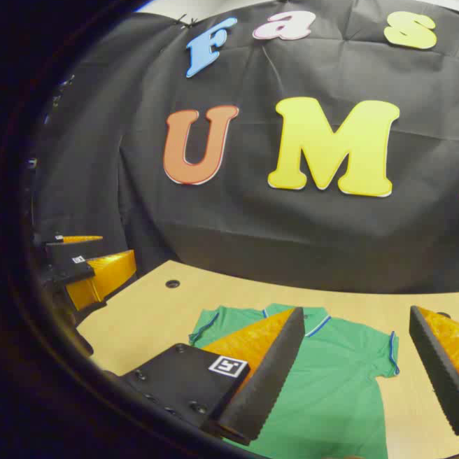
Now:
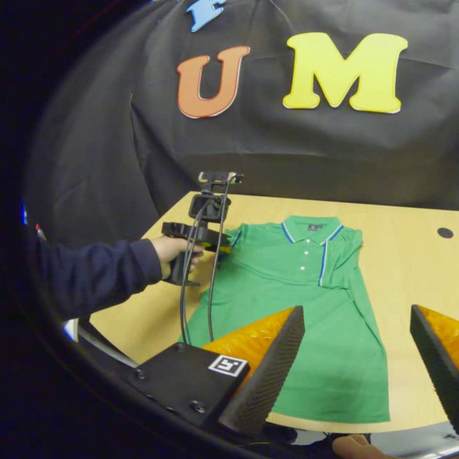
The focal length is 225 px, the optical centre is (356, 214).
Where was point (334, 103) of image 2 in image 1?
[321, 184]
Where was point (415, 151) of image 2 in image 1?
[408, 236]
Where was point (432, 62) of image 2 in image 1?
[424, 133]
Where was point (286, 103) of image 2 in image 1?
[271, 181]
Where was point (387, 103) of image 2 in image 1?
[377, 185]
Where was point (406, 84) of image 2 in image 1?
[398, 159]
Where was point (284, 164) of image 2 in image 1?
[267, 247]
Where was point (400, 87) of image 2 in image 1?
[391, 165]
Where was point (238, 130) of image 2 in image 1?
[221, 205]
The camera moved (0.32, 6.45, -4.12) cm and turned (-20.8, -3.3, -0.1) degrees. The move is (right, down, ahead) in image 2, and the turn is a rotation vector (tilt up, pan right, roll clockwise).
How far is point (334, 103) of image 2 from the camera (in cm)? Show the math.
Same point in image 1: (321, 184)
Lens distortion: too large to triangulate
Depth by eye: about 59.3 cm
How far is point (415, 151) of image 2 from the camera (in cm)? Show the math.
Same point in image 1: (408, 236)
Lens distortion: too large to triangulate
Depth by eye: about 67.1 cm
